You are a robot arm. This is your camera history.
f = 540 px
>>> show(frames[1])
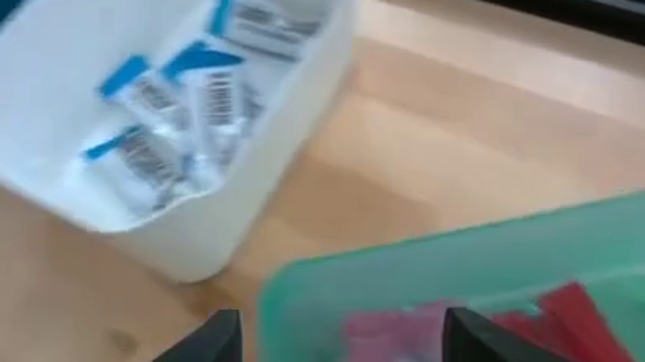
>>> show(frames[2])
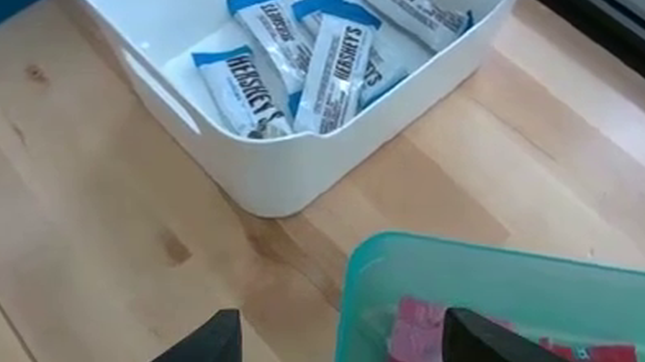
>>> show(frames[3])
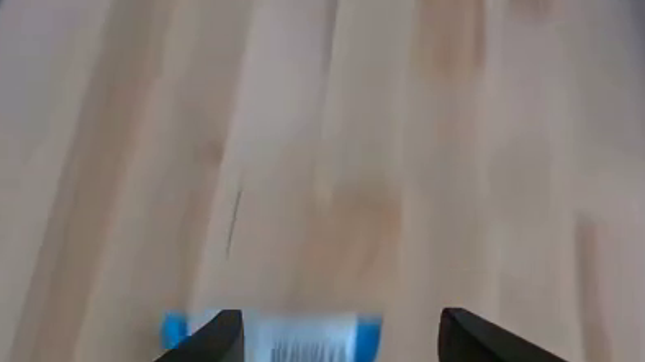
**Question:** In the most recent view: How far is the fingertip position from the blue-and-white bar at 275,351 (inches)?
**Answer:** 4.3

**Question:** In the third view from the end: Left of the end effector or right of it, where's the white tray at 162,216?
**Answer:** left

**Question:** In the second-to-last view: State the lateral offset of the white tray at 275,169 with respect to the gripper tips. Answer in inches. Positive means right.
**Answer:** -1.0

